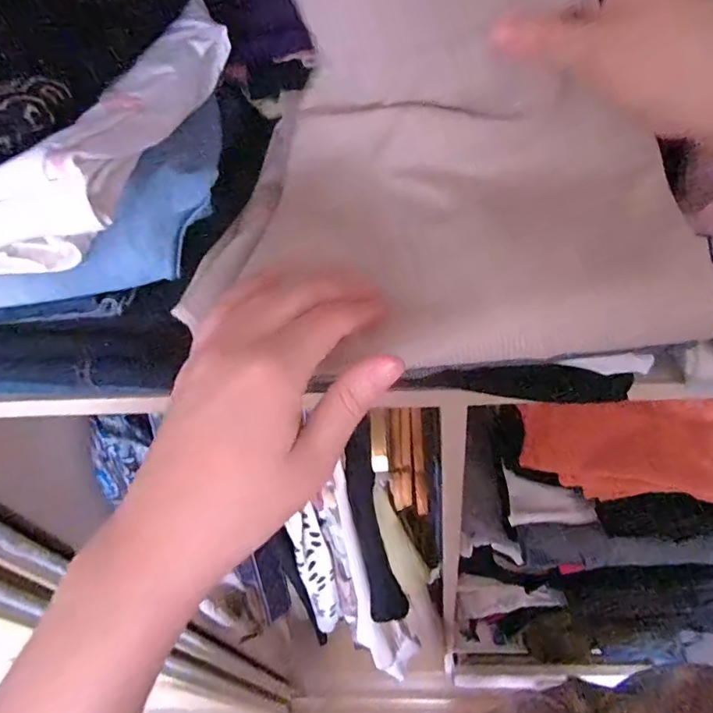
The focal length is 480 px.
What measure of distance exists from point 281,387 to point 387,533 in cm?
48.1

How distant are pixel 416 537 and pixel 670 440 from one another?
0.343m

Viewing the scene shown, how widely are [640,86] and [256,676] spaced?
1439 mm

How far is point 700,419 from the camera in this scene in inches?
19.32

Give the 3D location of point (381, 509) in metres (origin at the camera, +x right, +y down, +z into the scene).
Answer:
(0.036, 0.177, 0.615)

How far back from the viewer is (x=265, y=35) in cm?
39.3

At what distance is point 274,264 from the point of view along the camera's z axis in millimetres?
303

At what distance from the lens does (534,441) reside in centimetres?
55.7

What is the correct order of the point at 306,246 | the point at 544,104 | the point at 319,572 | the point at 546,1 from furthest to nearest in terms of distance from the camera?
the point at 319,572 → the point at 306,246 → the point at 544,104 → the point at 546,1

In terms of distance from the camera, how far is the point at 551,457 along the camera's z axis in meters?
0.542

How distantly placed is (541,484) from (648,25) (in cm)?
47.3

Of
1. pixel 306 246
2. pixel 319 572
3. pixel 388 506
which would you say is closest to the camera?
pixel 306 246

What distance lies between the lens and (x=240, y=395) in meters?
0.202

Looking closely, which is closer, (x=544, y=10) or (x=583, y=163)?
(x=544, y=10)

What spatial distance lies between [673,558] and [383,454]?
0.344 metres

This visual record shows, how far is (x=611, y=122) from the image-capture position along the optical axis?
235 millimetres

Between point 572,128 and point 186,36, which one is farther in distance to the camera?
point 186,36

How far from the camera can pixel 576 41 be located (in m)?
0.220

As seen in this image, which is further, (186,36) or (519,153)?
(186,36)

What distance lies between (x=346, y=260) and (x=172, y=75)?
0.529 ft

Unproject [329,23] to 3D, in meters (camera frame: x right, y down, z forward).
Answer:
(-0.016, -0.217, 0.288)

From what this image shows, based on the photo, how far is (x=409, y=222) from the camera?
0.293m

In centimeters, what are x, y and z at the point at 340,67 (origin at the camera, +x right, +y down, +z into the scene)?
(-1.0, -19.9, 30.8)
